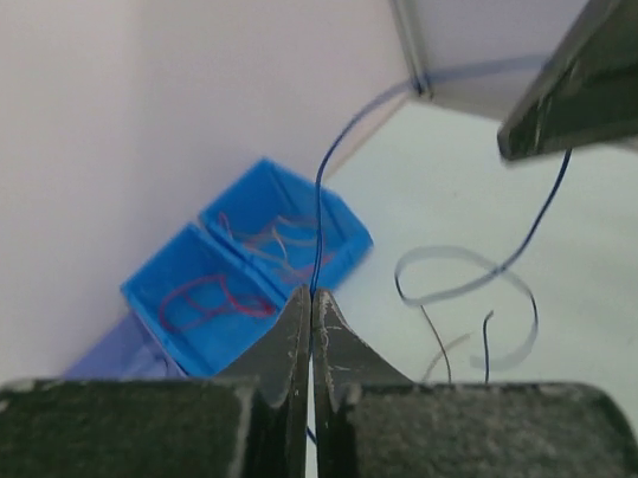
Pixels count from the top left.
The range from the camera to point (x=126, y=324) is 74 cm.
Looking through the camera, point (x=181, y=233) is about 74 cm away.
The distance between the lens and point (x=345, y=376) is 8 cm.
Looking through the camera, point (x=29, y=144) is about 57 cm away.
The camera is separated from point (x=603, y=162) by 63 cm.
